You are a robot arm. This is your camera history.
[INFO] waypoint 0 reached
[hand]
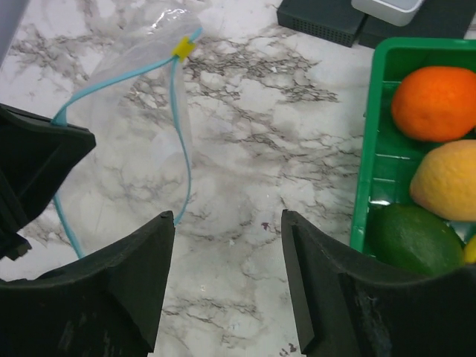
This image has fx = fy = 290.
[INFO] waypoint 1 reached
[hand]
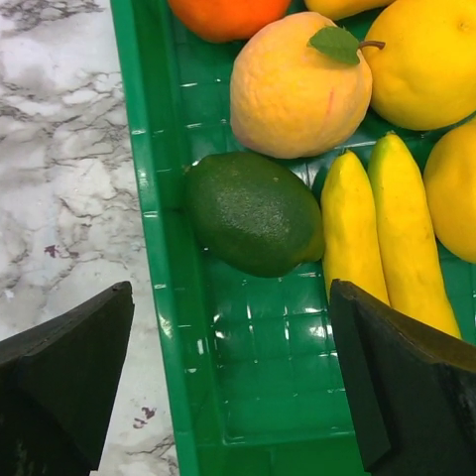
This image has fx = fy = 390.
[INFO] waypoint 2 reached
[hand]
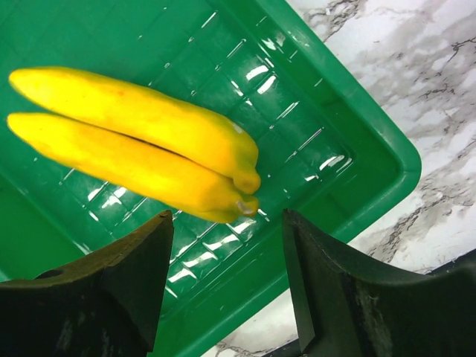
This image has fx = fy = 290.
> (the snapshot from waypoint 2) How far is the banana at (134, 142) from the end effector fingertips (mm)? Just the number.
89
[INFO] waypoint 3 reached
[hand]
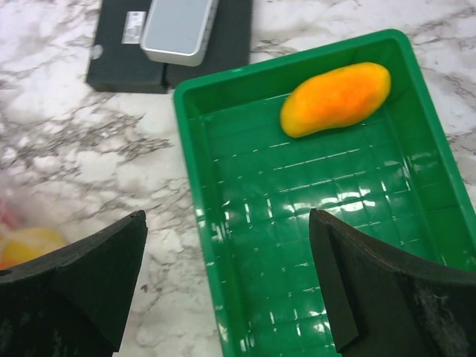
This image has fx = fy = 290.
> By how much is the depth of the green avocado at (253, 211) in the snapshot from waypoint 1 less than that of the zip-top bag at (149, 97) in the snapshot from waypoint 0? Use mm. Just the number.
206
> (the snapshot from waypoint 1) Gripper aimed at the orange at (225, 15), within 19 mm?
no
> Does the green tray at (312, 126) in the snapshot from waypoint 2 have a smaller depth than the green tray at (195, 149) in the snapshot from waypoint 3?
yes
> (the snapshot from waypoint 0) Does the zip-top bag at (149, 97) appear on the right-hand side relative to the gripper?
no
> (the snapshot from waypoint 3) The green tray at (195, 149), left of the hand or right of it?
left
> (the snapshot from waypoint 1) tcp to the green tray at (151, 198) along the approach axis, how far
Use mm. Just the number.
69
